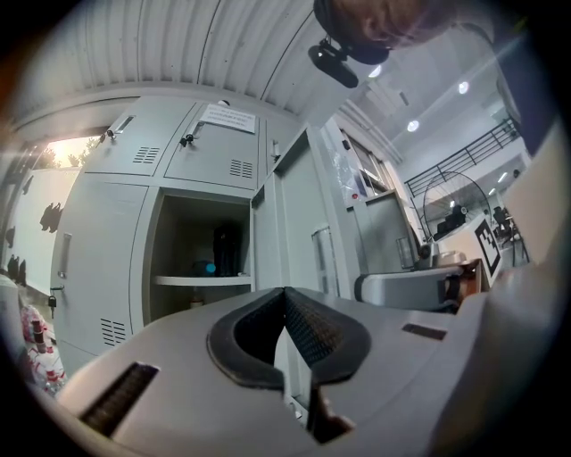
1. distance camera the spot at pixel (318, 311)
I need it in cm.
~7.0 cm
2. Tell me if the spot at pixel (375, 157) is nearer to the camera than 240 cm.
No
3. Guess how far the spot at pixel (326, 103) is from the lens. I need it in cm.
~105.3 cm
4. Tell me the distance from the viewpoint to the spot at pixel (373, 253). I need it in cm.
~36.7 cm
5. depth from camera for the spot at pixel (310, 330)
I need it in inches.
~2.8 in
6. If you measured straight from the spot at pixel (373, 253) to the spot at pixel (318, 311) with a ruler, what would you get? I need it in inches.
~15.6 in
